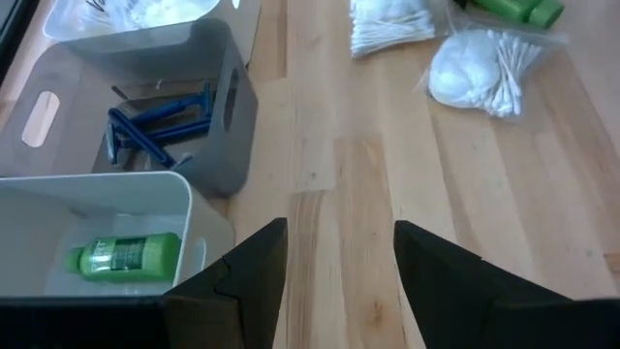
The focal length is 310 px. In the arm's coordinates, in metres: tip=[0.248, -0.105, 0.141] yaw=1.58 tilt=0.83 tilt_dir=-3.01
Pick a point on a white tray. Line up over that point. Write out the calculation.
White tray: pixel (205, 225)
Going straight down, the gripper lands at: (352, 288)
Error right in the picture: about -0.098 m
Error up in the picture: about 0.036 m
Picture right, in the arm's axes = (cos(yaw), sin(yaw)) = (cos(1.58), sin(1.58)) = (-0.009, 1.000)
Picture up, in the arm's axes = (-sin(yaw), cos(yaw)) = (-1.000, -0.009)
Move = error right * picture right + error up * picture up = -0.098 * (-0.009, 1.000) + 0.036 * (-1.000, -0.009) = (-0.035, -0.098) m
Goal = tip + move = (0.248, -0.105) + (-0.035, -0.098) = (0.213, -0.203) m
Distance to move = sqrt((-0.035)^2 + (-0.098)^2) = 0.104 m
Already lined up (within 0.02 m)? 0.104 >= 0.02, so no
